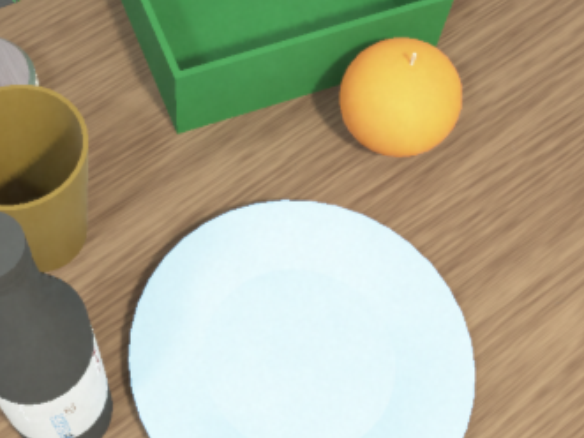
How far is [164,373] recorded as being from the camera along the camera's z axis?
538mm

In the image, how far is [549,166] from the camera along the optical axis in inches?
25.55

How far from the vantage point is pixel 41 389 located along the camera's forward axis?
1.317ft

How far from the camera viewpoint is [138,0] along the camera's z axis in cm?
61.2

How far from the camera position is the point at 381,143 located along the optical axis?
1.969 ft

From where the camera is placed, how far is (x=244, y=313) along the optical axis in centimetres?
57.0

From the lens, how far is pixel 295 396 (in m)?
0.548

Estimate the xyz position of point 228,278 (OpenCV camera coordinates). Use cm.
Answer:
(-4.2, 3.9, 57.7)

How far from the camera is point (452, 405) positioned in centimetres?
54.6

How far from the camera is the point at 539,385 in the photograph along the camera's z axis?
57.2cm
